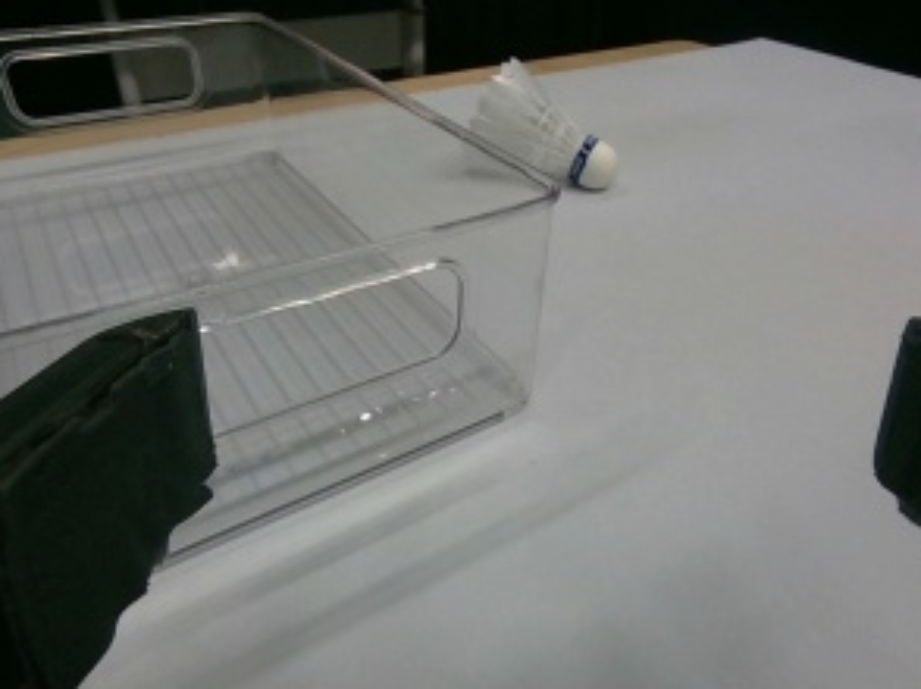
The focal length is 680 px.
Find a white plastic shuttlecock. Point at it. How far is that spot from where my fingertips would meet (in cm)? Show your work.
Where the fingertips would meet: pixel (537, 358), depth ≈ 11.4 cm
White plastic shuttlecock: pixel (518, 117), depth ≈ 35.9 cm
Ahead = object depth - fingertip depth = 35.9 - 11.4 = 24.5 cm
Right of the fingertips ≈ 1.1 cm
Down from the fingertips ≈ -11.1 cm
Straight-line distance = √(ahead² + right² + down²) = √(24.5² + 1.1² + (-11.1)²) = 26.9 cm
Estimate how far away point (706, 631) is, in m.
0.168
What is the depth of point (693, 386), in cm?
24.4
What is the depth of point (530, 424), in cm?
22.5
